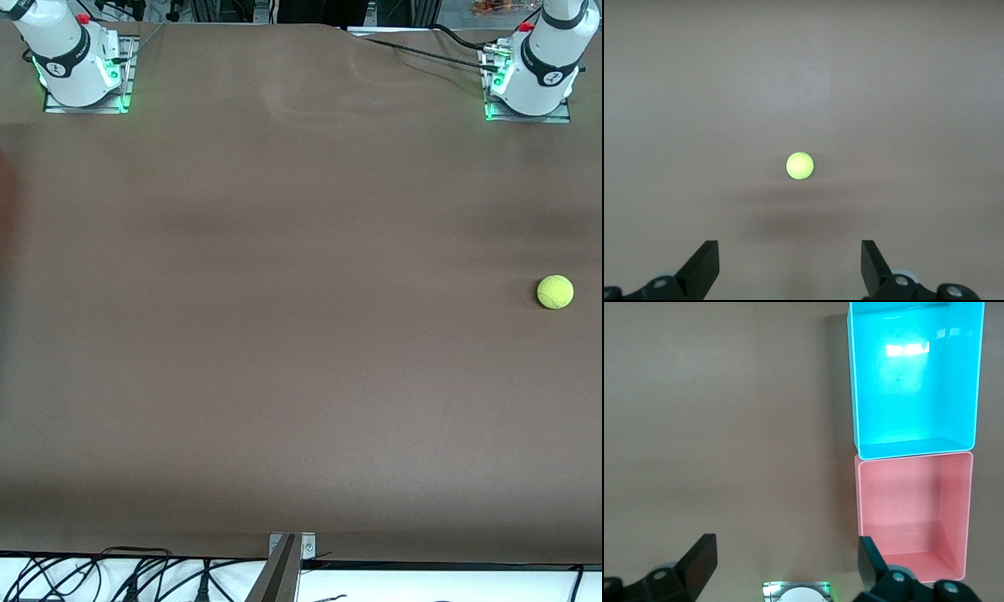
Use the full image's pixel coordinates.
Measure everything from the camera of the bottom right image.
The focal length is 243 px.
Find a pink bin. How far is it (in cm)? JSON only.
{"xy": [914, 514], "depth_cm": 63.6}
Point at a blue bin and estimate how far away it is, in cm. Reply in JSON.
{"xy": [915, 383], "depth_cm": 56.0}
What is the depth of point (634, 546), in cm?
67.8
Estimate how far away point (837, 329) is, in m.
0.537
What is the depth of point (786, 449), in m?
0.604
